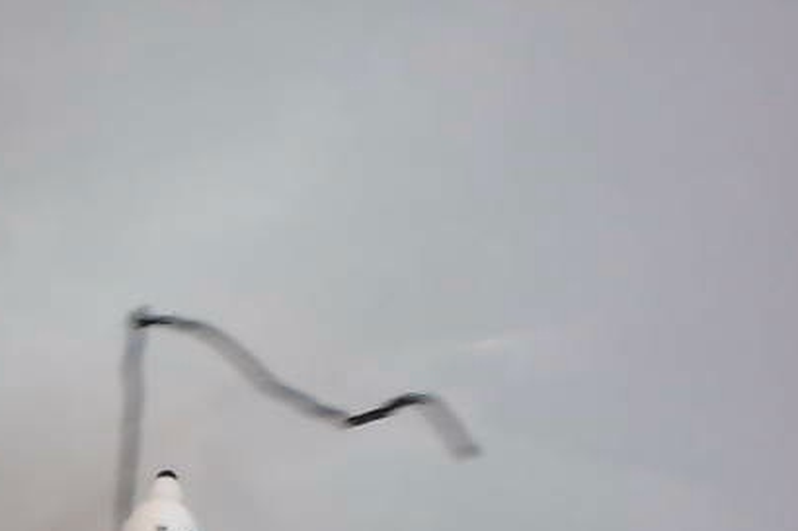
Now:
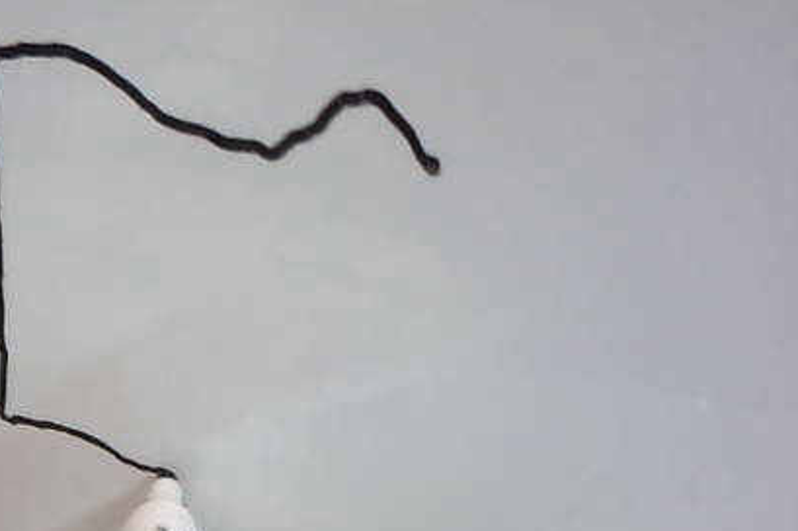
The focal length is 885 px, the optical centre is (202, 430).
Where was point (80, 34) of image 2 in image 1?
[218, 320]
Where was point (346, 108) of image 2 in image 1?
[409, 404]
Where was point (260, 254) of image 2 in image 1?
[339, 488]
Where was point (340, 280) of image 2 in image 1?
[398, 516]
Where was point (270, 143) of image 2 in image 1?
[352, 415]
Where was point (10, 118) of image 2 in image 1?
[156, 363]
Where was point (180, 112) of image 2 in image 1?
[287, 383]
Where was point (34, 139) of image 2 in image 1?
[172, 380]
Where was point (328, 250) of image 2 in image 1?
[391, 494]
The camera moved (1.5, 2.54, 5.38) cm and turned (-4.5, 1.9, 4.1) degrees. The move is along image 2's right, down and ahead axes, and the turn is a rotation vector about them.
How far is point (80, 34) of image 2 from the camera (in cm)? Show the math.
Same point in image 1: (218, 320)
Lens distortion: small
Corrected for the turn = (218, 320) rotated by (4.5, -1.9, -4.1) degrees = (178, 249)
Disparity in y = 249 - 34 = 215 px
Pixels from centre = 249 - 430 = -181 px
Depth = (focal length * move down - pixels from centre * move ahead) / disparity = (885 * 2.54 - (-181) * 5.38) / 215 = (2247.9 - (-973.78)) / 215 = 3221.68 / 215 = 15.0 cm
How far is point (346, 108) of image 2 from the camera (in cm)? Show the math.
Same point in image 1: (409, 404)
Lens distortion: small
Corrected for the turn = (409, 404) rotated by (4.5, -1.9, -4.1) degrees = (375, 321)
Disparity in y = 321 - 108 = 213 px
Pixels from centre = 321 - 430 = -109 px
Depth = (focal length * move down - pixels from centre * move ahead) / disparity = (885 * 2.54 - (-109) * 5.38) / 213 = (2247.9 - (-586.42)) / 213 = 2834.32 / 213 = 13.3 cm
